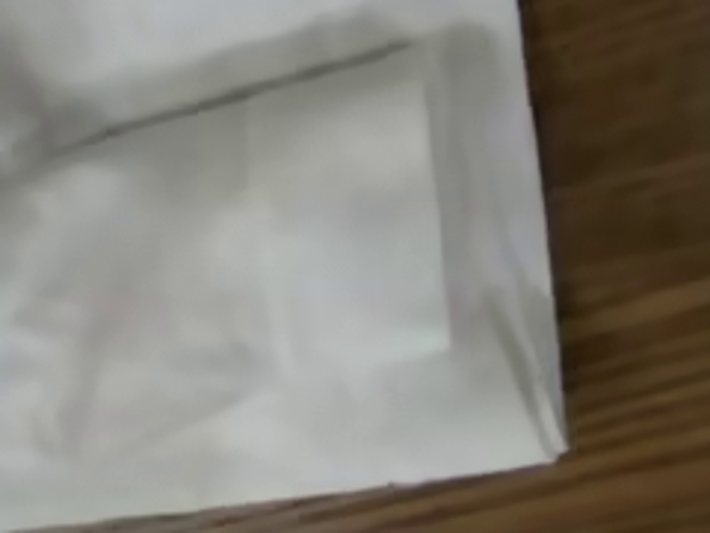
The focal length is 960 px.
The spot at column 229, row 321 — depth (cm)? Answer in JSON.
Answer:
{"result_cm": 15.3}
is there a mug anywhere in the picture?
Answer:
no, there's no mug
Roughly how far is the spot at column 229, row 321 from pixel column 87, row 48 in the actual scene (cm)? Answer in JSON.
Answer:
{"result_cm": 4.8}
How far would I have to move to get from pixel column 90, row 146 to pixel column 34, row 205 in a straight line (cm)? Answer in JSON.
Answer:
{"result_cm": 1.4}
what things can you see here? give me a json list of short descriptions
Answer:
["white folded sheet-like item", "brown wood-grain surface"]
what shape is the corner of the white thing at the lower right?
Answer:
it's a roughly square corner that comes to a point.
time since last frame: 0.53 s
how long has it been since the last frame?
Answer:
it's been 0.53 s since the last frame.
